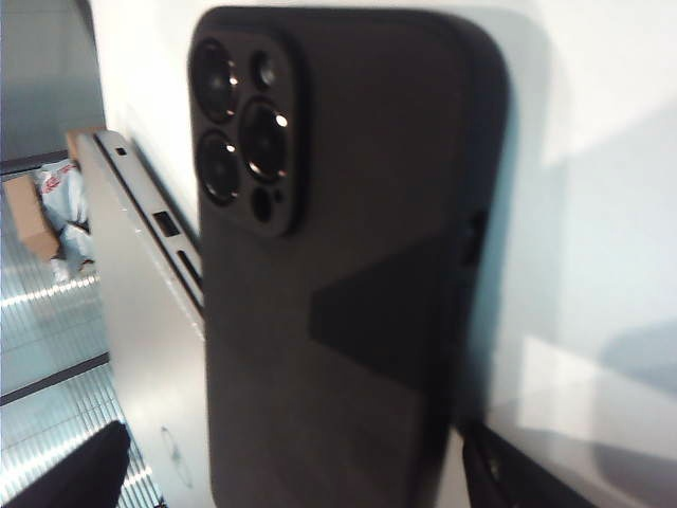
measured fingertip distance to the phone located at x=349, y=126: 6.1 centimeters
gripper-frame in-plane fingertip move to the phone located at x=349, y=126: right by 0.9 centimeters and up by 5.6 centimeters
